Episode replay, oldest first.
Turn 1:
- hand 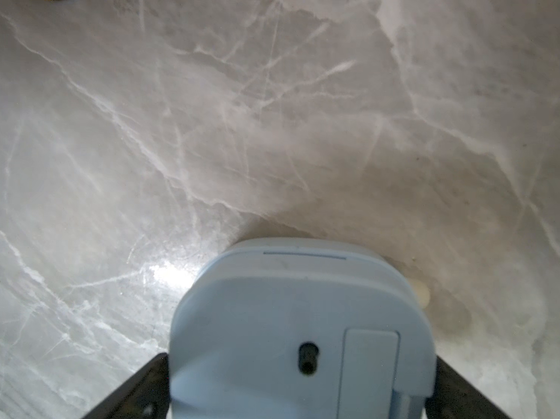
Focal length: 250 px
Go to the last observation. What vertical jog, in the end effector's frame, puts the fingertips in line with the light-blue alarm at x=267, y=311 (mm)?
Up 30 millimeters

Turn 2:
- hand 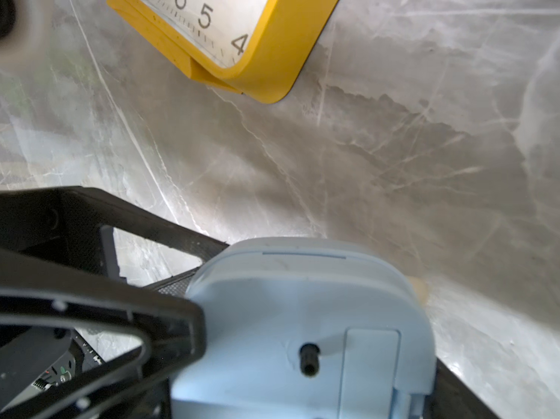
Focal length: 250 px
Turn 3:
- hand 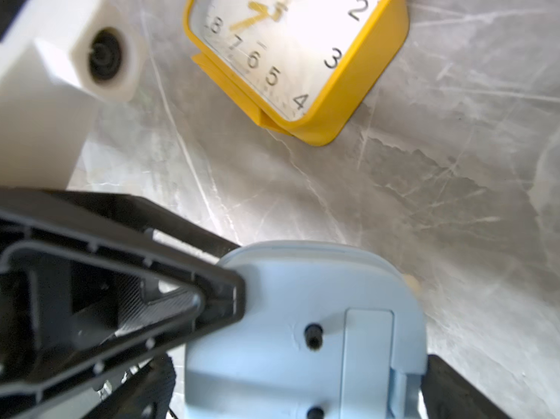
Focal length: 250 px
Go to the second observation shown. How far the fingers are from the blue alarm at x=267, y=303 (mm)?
Around 34 millimeters

